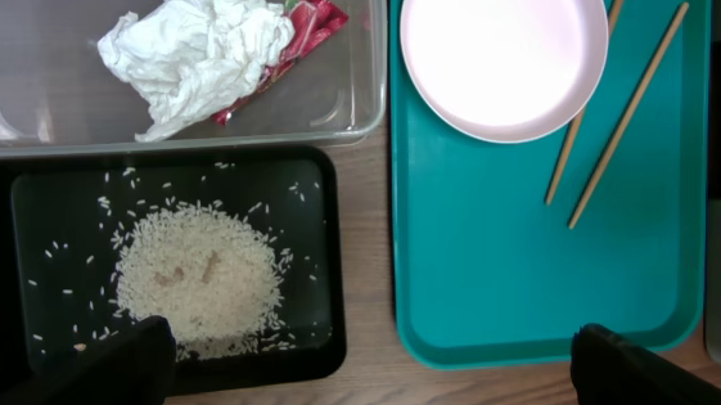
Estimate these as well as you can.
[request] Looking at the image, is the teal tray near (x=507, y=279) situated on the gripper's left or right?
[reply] right
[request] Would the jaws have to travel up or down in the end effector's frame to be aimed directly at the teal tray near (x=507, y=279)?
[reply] down
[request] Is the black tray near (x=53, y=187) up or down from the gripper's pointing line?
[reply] down
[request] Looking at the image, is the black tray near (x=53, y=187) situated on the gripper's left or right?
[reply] left
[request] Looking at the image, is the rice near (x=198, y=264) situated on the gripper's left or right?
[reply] left
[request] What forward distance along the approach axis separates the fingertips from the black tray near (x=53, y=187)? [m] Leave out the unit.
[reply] 0.229
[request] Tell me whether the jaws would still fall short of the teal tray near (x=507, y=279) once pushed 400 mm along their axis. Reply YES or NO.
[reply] NO
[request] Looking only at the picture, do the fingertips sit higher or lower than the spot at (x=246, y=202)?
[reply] lower
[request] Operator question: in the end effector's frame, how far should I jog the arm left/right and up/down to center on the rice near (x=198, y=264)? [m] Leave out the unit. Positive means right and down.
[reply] [-0.149, 0.136]
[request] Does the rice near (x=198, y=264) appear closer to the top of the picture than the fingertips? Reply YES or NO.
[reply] YES
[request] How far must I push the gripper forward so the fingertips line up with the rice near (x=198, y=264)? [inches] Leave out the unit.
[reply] 8.6
